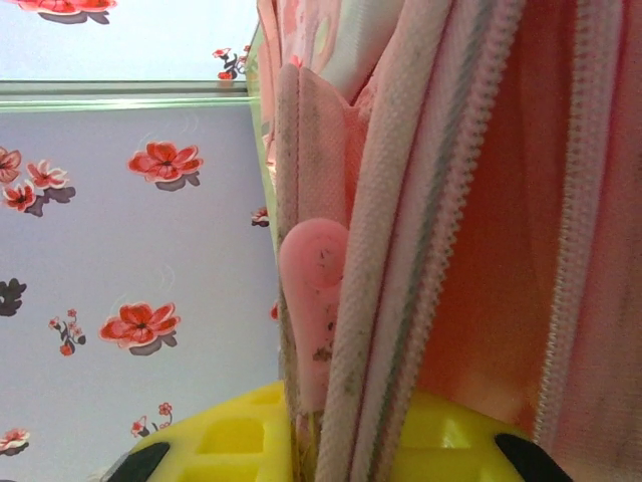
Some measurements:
Which object, the spot at pixel 421,277 or the spot at pixel 591,266, has more distance to the camera? Return JSON.
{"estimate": "spot at pixel 591,266"}
In this photo, does the spot at pixel 553,121 lie less than 5.3 cm from the point the shot was taken from? Return JSON.
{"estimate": false}
What's the straight distance from the spot at pixel 591,266 over to the spot at pixel 349,391, in centimetres? Return JSON.
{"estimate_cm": 6.3}
Compare the depth of the spot at pixel 121,402 and the spot at pixel 349,391; which is closer to the camera? Return JSON.
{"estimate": "spot at pixel 349,391"}
